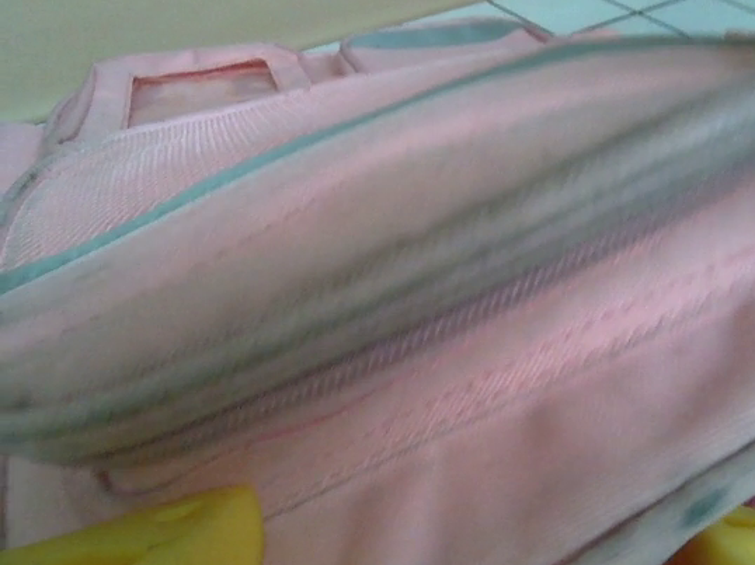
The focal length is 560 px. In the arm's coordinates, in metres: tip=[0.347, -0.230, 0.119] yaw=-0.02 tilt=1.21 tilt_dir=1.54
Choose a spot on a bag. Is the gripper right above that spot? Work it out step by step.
Bag: pixel (510, 299)
Spot straight below the gripper: (454, 519)
Gap right in the image ≈ 0.007 m
Gap up in the image ≈ 0.026 m
Image right, in the arm's axes = (cos(yaw), sin(yaw)) = (cos(-0.02), sin(-0.02)) = (1.000, -0.020)
Image up, in the arm's axes = (-sin(yaw), cos(yaw)) = (0.020, 1.000)
Move = gap right × image right + gap up × image up = 0.007 × (1.000, -0.020) + 0.026 × (0.020, 1.000) = (0.008, 0.026) m
New position = tip + move = (0.347, -0.230) + (0.008, 0.026) = (0.355, -0.204) m
Length of the move = √(0.008² + 0.026²) = 0.027 m
Lined up (within 0.02 m)? 0.027 ≥ 0.02, so no
